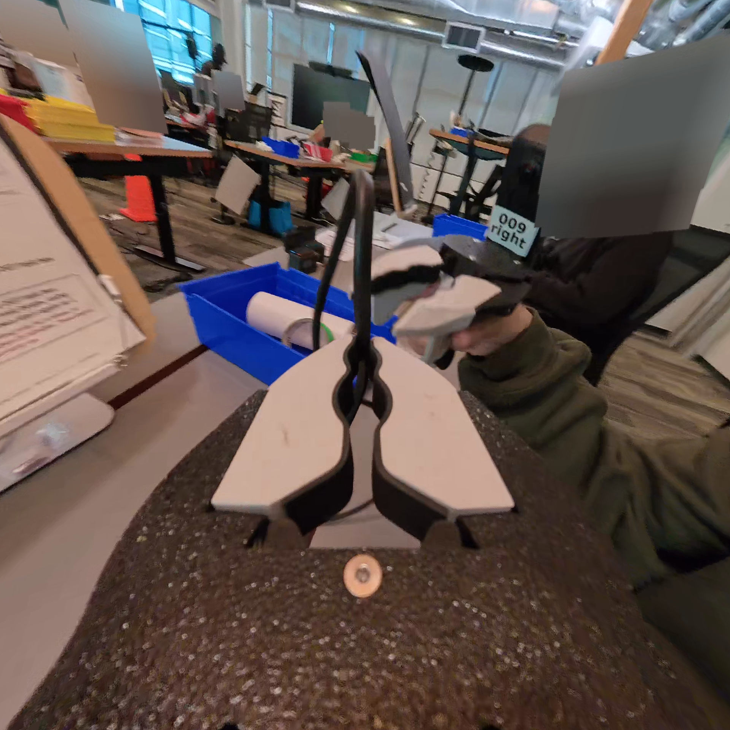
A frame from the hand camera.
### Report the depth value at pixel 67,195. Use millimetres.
Around 299 mm

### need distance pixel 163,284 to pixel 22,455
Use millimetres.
Around 2033 mm

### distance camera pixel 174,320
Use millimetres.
Around 566 mm

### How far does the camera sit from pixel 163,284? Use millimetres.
Around 2000 mm

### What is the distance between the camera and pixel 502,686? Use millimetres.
Around 39 mm

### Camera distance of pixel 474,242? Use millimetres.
Around 264 mm

